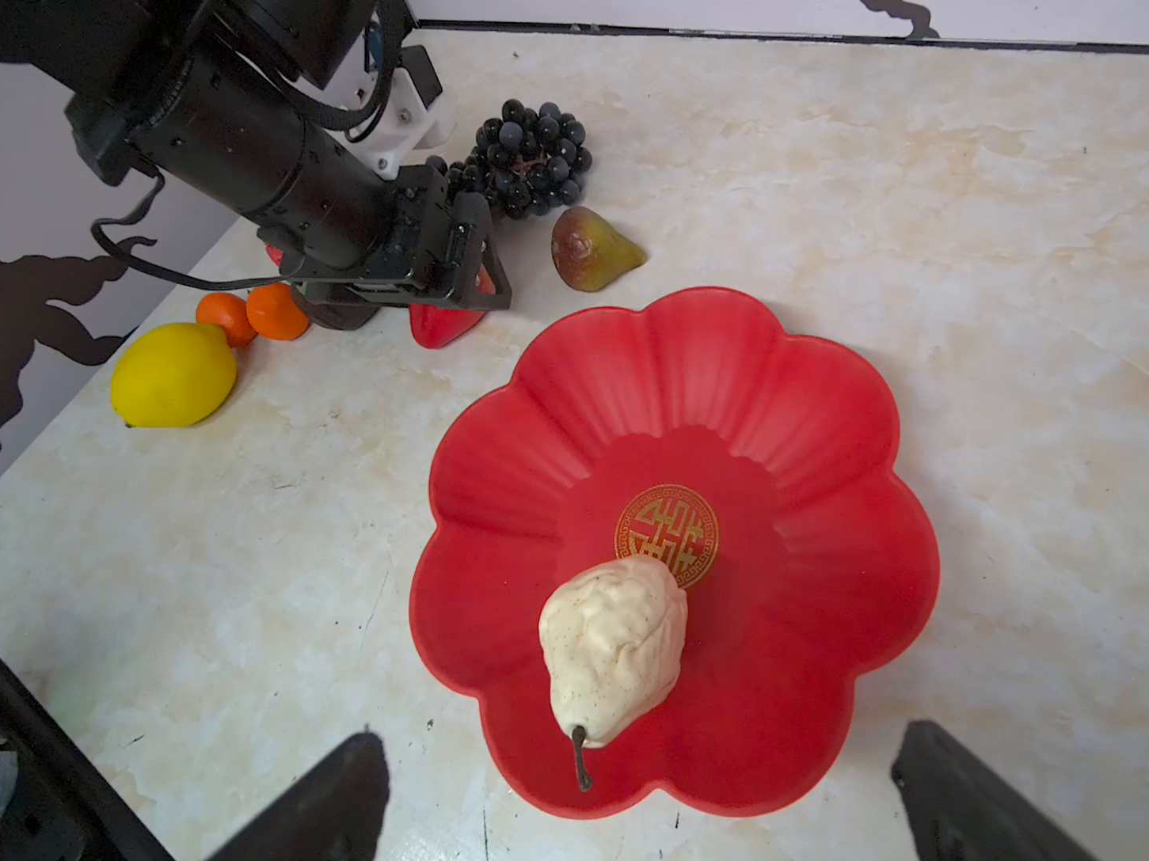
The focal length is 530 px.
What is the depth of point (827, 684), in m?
0.221
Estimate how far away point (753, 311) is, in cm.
30.0
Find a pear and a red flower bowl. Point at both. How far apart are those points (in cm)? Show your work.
Pear: at (596, 252), depth ≈ 36.8 cm
Red flower bowl: at (691, 437), depth ≈ 33.0 cm
Difference in the image plane ≈ 13.6 cm
Depth difference = 36.8 - 33.0 = 3.8 cm
Straight-line distance = √(difference in the image plane² + depth difference²) = √(13.6² + 3.8²) = 14.1 cm
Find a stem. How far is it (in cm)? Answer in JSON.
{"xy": [586, 783], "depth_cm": 19.0}
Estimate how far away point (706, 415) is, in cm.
32.8
